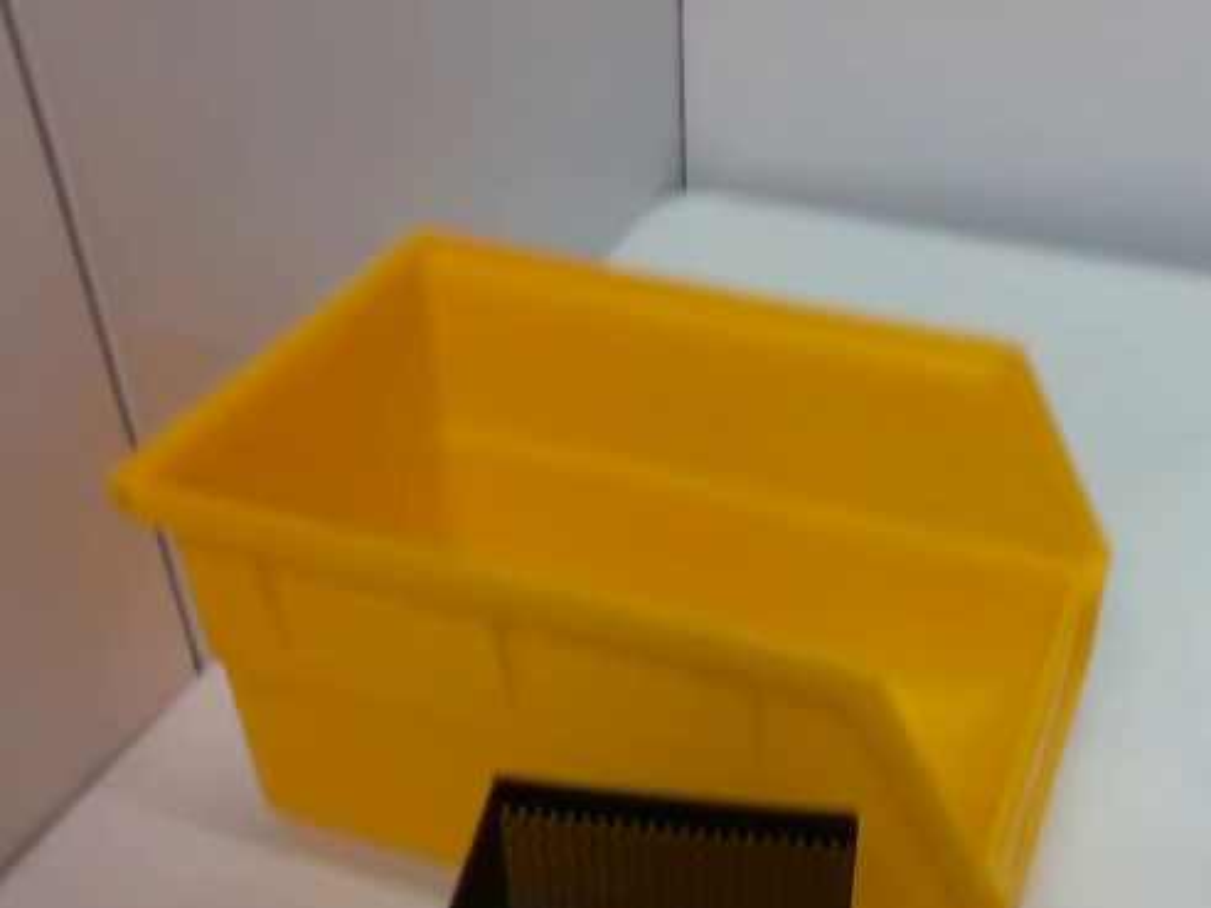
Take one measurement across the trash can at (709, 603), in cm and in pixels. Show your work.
True span ≈ 24.9 cm
Edge pixels: (183, 413), (1070, 733)
Span in the image = sqrt((1070 - 183)^2 + (733 - 413)^2) = 943 px
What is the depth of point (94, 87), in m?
0.387
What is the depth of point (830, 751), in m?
0.327
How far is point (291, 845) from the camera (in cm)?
42.9
